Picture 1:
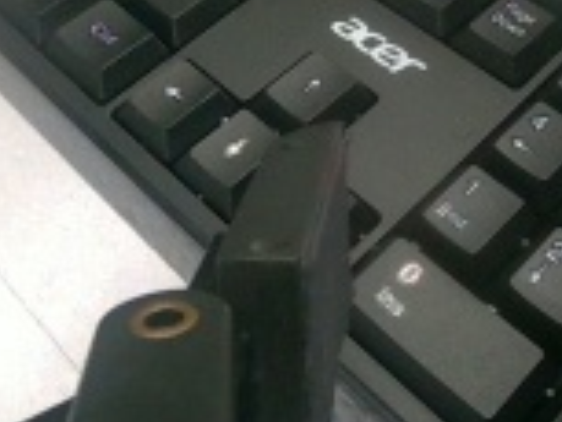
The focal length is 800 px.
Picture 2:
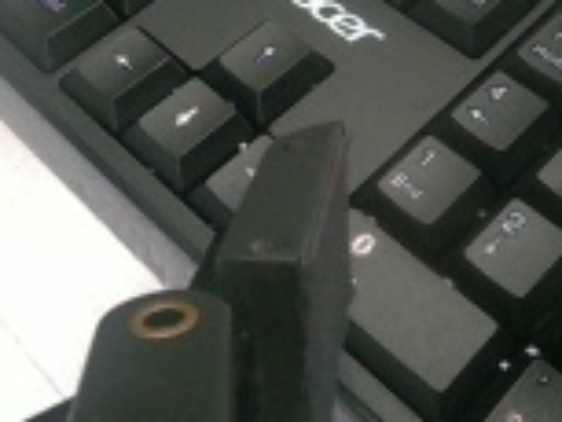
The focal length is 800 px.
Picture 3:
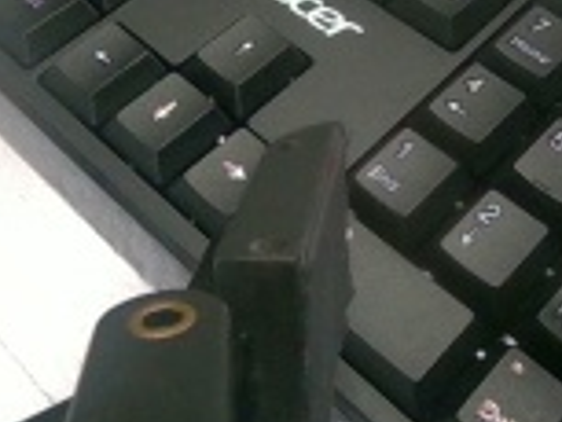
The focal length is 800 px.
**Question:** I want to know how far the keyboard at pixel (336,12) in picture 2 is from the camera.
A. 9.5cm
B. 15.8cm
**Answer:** B

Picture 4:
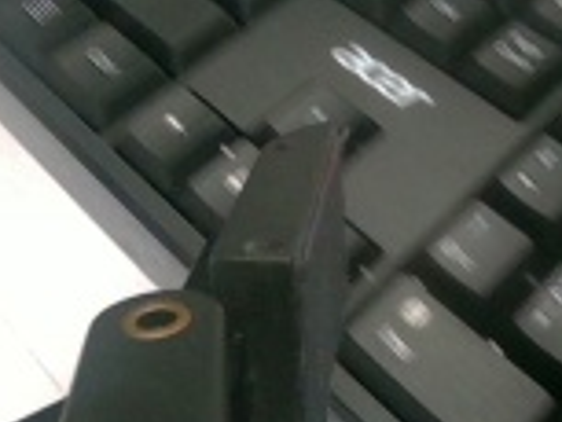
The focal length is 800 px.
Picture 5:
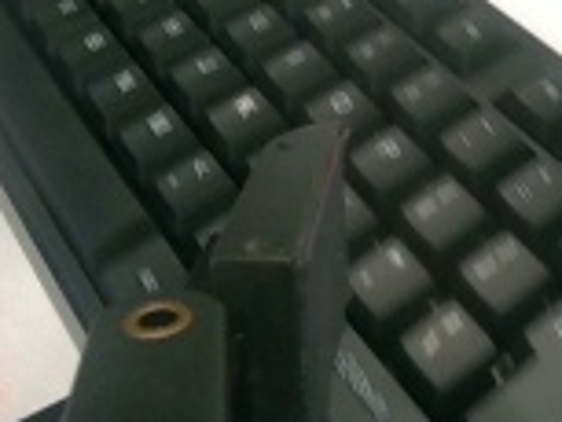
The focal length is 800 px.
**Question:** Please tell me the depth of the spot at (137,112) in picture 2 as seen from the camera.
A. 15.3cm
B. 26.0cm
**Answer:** A

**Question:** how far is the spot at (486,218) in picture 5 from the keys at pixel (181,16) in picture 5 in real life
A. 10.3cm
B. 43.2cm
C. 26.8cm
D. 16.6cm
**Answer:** A

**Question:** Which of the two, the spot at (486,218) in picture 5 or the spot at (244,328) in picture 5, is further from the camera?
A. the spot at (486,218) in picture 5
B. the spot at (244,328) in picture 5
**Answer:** A

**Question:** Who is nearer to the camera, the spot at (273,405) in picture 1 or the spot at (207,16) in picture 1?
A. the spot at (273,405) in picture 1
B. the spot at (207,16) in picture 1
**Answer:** A

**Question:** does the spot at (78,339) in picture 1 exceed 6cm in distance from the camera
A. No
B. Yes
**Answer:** B

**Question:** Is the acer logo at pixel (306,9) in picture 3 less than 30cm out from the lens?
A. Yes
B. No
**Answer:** A

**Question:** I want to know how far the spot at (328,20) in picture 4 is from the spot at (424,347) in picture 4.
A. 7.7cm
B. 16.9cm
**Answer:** A

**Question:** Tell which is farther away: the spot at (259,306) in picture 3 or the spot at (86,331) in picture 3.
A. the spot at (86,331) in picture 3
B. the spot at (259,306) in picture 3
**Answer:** A

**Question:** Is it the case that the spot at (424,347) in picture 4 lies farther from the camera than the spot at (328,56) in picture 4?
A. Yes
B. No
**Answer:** B

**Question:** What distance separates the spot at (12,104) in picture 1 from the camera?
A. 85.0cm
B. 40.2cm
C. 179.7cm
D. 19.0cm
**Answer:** D

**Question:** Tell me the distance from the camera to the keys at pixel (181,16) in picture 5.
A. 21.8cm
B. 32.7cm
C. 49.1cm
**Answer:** A

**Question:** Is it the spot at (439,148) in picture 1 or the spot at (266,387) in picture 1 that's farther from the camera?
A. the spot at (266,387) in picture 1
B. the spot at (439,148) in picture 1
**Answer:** B

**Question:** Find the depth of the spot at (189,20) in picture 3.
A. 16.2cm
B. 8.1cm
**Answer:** A

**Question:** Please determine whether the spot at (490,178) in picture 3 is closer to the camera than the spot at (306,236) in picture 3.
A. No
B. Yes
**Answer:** A

